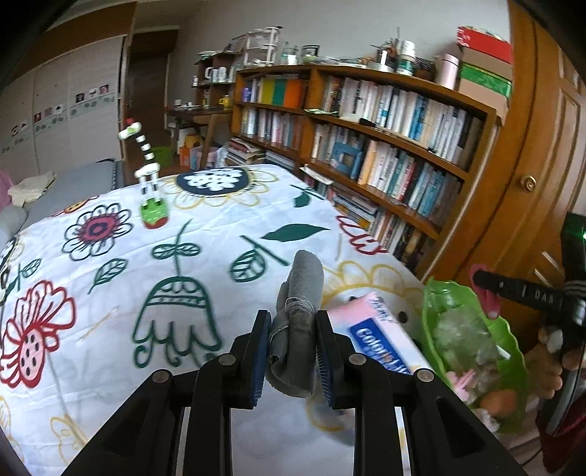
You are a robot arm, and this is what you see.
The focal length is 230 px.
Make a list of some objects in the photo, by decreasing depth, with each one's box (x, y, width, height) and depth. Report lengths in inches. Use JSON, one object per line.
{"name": "green plastic basket", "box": [151, 146, 21, 21], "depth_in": 87.6}
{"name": "book", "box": [260, 77, 15, 27], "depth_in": 45.8}
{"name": "book", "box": [271, 78, 16, 28], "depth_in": 44.1}
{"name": "book", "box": [283, 79, 21, 29], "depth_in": 40.4}
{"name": "book", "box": [393, 224, 22, 35], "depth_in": 36.2}
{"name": "wooden bookshelf", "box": [231, 65, 267, 211], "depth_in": 31.8}
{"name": "book", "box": [401, 160, 23, 44], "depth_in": 29.0}
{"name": "book", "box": [391, 90, 17, 43], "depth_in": 28.8}
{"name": "book", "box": [407, 95, 16, 44], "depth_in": 26.2}
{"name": "book", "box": [400, 92, 18, 45], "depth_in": 25.0}
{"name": "book", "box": [445, 109, 22, 53], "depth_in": 20.3}

